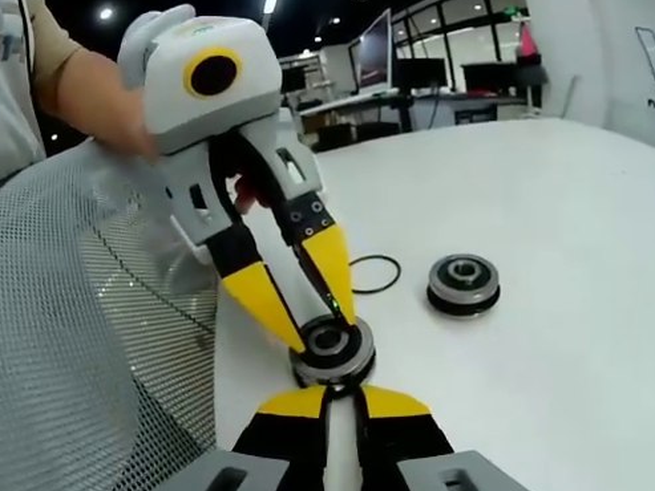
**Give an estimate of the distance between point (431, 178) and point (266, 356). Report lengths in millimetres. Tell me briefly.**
The distance separating point (431, 178) and point (266, 356) is roughly 288 mm.

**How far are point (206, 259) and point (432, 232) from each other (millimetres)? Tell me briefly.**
The distance separating point (206, 259) and point (432, 232) is roughly 175 mm.

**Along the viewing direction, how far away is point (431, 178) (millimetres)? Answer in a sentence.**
Seen from the camera, point (431, 178) lies at a depth of 333 mm.

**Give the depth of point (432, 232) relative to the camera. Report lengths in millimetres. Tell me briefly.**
The camera depth at point (432, 232) is 223 mm.

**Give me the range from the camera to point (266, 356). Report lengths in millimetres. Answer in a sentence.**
In this image, the depth of point (266, 356) is roughly 151 mm.

